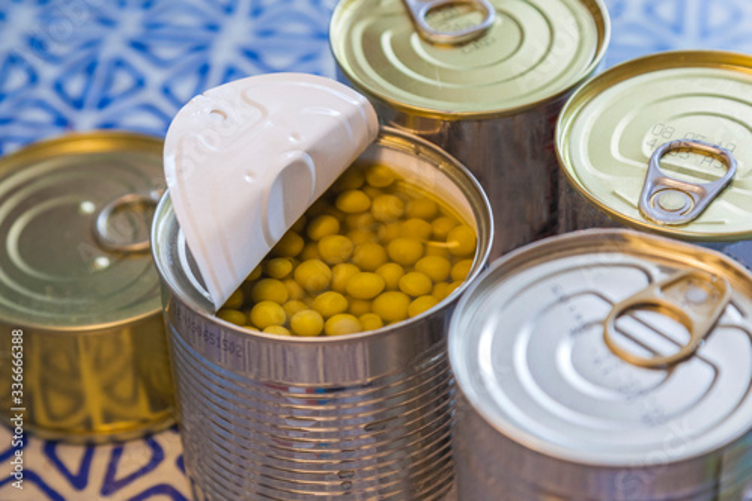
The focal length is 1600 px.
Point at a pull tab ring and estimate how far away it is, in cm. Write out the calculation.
Position in the image: (674, 304)
Opposite edges: (608, 346), (728, 285)
Apparent span = √((728 - 608)² + (346 - 285)²) = 135 px
True span ≈ 2.8 cm
Distance from the camera = focal length · true span / apparent span = 1600 · 2.8 / 135 = 33.2 cm
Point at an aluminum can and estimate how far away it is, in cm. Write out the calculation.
Position in the image: (318, 379)
Opposite edges: (191, 482), (489, 238)
Apparent span = √((489 - 191)² + (482 - 238)²) = 385 px
True span ≈ 8.8 cm
Distance from the camera = focal length · true span / apparent span = 1600 · 8.8 / 385 = 36.6 cm
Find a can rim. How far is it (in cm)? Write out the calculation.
Position in the image: (364, 334)
Opposite edges: (181, 298), (491, 226)
Apparent span = √((491 - 181)² + (298 - 226)²) = 318 px
True span ≈ 7.1 cm
Distance from the camera = focal length · true span / apparent span = 1600 · 7.1 / 318 = 35.7 cm
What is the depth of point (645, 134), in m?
0.40
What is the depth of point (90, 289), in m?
0.45
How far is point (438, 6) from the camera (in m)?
0.45
